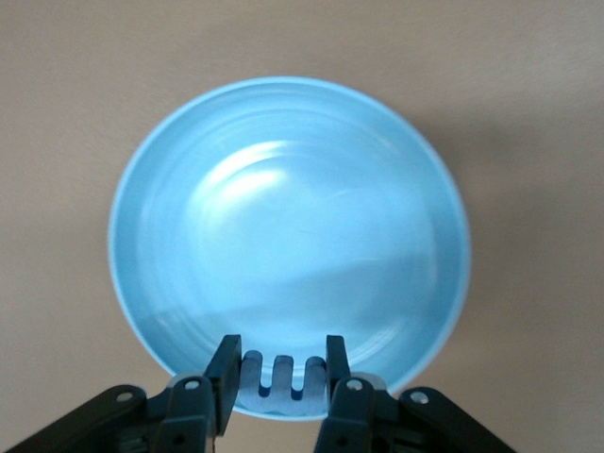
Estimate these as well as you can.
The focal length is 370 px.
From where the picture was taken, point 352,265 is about 8.7 in away.
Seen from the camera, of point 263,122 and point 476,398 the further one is point 476,398.
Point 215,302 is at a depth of 9.1 in.
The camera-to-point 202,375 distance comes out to 4.8 in.
